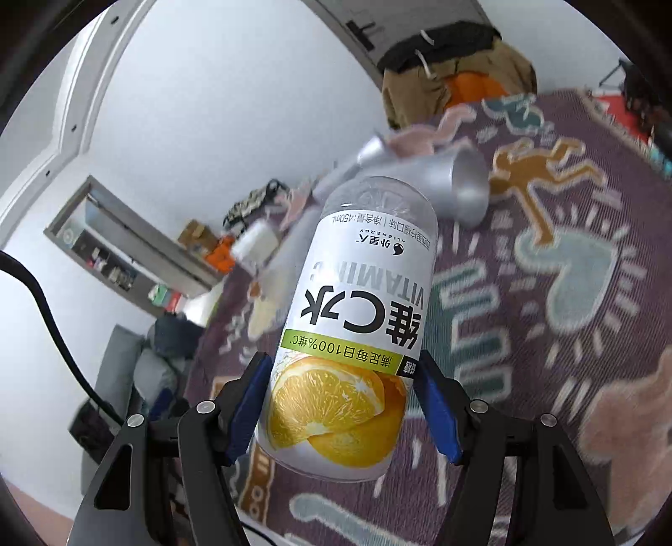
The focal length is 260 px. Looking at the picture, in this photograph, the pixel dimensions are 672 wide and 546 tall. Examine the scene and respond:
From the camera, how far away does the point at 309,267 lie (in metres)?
0.104

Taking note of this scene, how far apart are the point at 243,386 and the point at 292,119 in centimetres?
183.6

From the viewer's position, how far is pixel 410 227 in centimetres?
10.0

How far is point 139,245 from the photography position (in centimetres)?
224.3

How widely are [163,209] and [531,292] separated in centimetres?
299.4

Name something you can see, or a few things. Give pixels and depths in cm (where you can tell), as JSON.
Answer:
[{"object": "patterned blanket", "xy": [567, 336]}, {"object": "orange-labelled vitamin-drink cup", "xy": [357, 319], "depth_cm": 8.7}]

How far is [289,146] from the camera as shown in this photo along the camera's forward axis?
5.364ft

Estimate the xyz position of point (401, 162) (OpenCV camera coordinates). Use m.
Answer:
(0.075, -0.154, 0.281)

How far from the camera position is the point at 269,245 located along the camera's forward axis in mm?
486

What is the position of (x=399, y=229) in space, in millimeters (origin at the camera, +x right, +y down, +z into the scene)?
(23, -24, 98)

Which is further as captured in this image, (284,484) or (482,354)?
(284,484)

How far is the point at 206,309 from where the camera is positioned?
8.756 ft

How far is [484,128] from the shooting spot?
0.315 m

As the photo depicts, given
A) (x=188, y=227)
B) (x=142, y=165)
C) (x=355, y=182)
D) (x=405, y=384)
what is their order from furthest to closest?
(x=188, y=227), (x=142, y=165), (x=355, y=182), (x=405, y=384)

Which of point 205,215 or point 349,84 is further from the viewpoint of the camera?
point 205,215

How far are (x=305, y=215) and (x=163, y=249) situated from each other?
2.782 m

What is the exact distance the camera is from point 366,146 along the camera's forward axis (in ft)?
1.160

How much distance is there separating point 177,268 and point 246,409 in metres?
3.138
